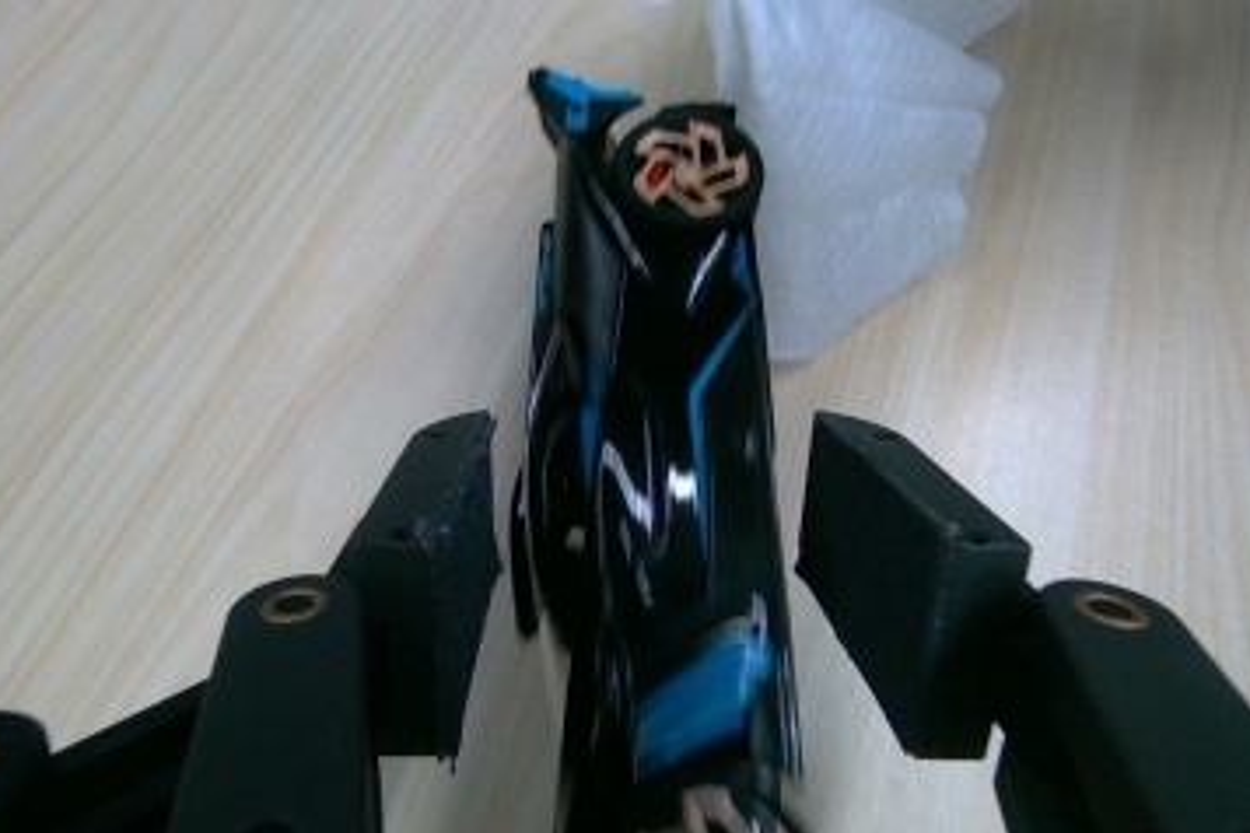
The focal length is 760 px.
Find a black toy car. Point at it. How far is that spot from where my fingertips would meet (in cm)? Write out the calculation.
Where the fingertips would meet: at (649, 470), depth ≈ 11.4 cm
Black toy car: at (642, 498), depth ≈ 8.0 cm
Forward = object depth - fingertip depth = 8.0 - 11.4 = -3.4 cm
Right of the fingertips ≈ -0.4 cm
Down from the fingertips ≈ 0.1 cm
Distance = √(forward² + right² + down²) = √((-3.4)² + (-0.4)² + 0.1²) = 3.4 cm
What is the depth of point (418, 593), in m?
0.071
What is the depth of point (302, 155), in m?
0.203
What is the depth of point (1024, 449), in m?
0.154
